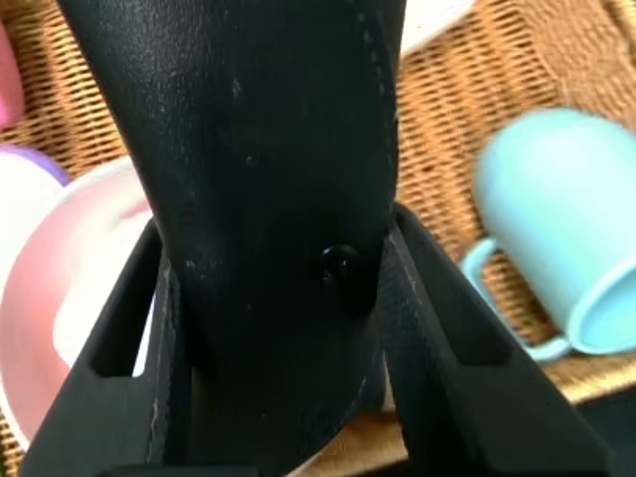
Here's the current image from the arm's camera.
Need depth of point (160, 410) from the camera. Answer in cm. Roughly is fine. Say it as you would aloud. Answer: Seven centimetres.
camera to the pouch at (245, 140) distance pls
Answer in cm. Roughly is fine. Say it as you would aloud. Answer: Eight centimetres.
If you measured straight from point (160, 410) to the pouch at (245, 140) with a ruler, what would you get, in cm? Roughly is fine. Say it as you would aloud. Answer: Four centimetres.
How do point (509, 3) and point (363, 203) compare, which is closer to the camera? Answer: Point (363, 203).
